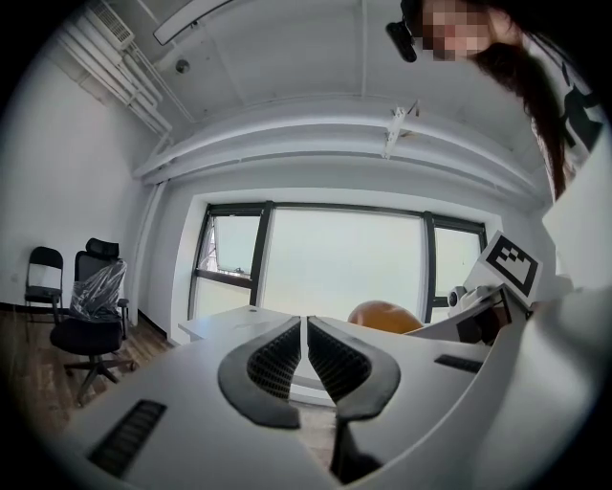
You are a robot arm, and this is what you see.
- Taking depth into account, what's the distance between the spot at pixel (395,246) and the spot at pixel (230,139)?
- 5.9 feet
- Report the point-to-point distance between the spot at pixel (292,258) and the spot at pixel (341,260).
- 1.6 feet
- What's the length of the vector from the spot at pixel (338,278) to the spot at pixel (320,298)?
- 0.8 feet
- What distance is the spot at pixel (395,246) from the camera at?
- 4.2 feet
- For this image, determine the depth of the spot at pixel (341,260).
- 4.4 feet
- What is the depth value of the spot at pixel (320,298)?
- 4.3 feet
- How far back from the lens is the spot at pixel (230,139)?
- 3.3 feet
